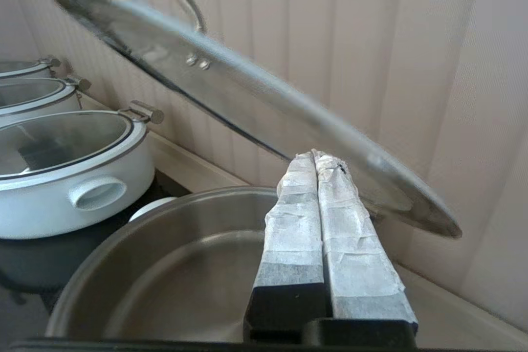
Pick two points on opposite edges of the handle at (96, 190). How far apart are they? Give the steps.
Physical size ≈ 4.8 cm
Endpoints: (91, 178), (104, 207)
Size in pixels = √((104 - 91)² + (207 - 178)²) = 32 px
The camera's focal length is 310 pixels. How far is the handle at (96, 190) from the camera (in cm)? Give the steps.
Depth = focal length · physical size / size in pixels = 310 · 4.8 / 32 = 46.5 cm
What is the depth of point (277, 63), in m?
0.435
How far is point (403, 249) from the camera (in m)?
0.417
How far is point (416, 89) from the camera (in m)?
0.325
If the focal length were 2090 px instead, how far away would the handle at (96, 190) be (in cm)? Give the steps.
Depth = focal length · physical size / size in pixels = 2090 · 4.8 / 32 = 313.5 cm
